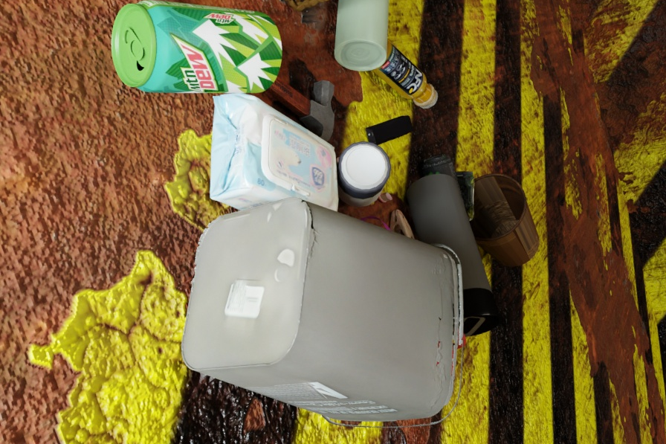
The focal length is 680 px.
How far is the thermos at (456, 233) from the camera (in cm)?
101.1
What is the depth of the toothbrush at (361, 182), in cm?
96.9
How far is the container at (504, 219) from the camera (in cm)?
127.9
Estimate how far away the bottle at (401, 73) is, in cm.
110.2
